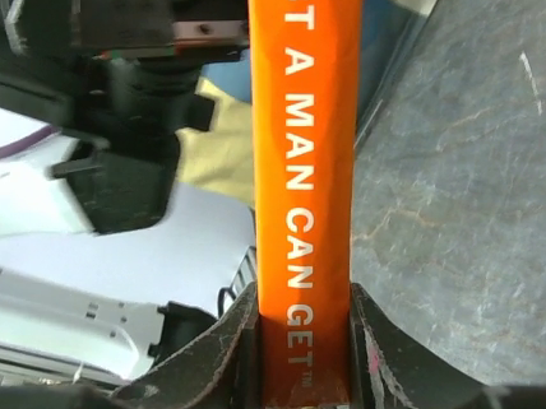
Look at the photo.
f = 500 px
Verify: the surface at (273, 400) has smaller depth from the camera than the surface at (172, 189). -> yes
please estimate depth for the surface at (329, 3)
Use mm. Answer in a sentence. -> The camera is separated from the surface at (329, 3) by 99 mm.
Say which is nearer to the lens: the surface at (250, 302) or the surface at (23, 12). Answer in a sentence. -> Of the two, the surface at (250, 302) and the surface at (23, 12), the one nearest the camera is the surface at (250, 302).
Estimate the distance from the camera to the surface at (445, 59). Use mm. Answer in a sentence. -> The distance between the lens and the surface at (445, 59) is 481 mm.
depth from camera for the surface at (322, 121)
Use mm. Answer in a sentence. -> The image puts the surface at (322, 121) at a depth of 104 mm.
